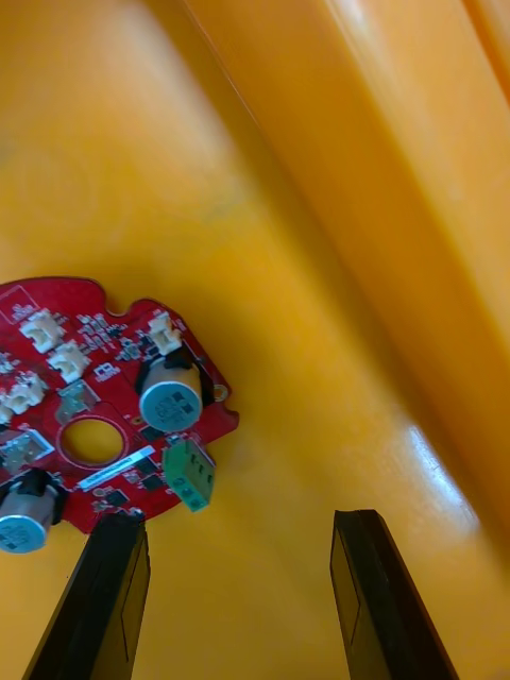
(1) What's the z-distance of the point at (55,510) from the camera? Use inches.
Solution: 5.2
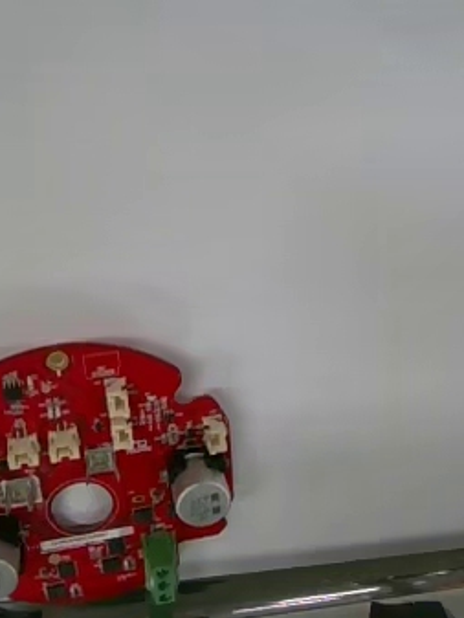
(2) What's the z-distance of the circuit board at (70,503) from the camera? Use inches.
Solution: 8.4
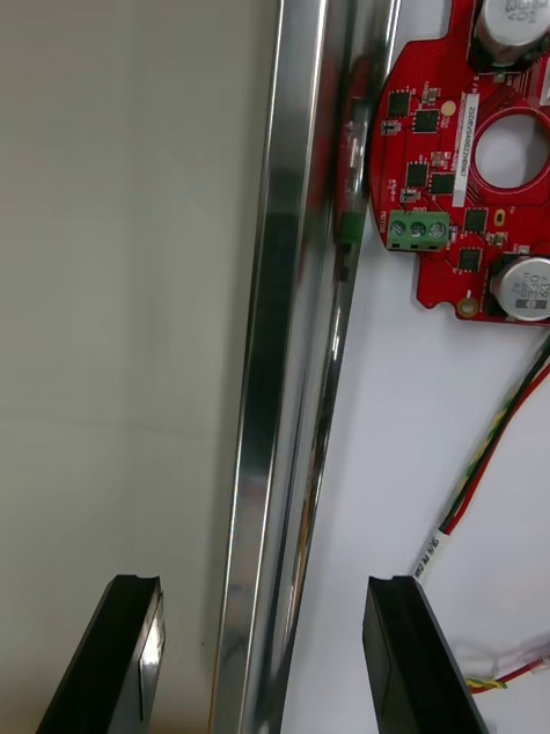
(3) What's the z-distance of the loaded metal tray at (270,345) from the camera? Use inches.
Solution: 4.6
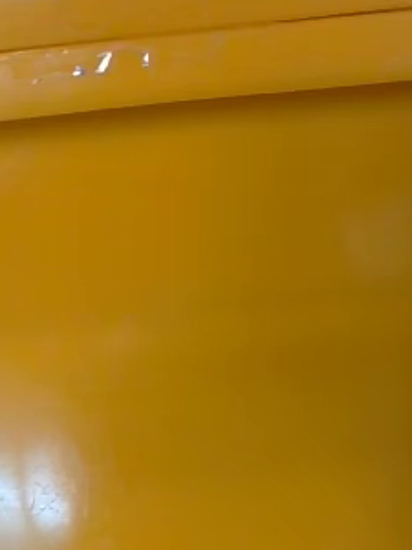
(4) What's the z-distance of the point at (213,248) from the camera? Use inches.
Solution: 9.8
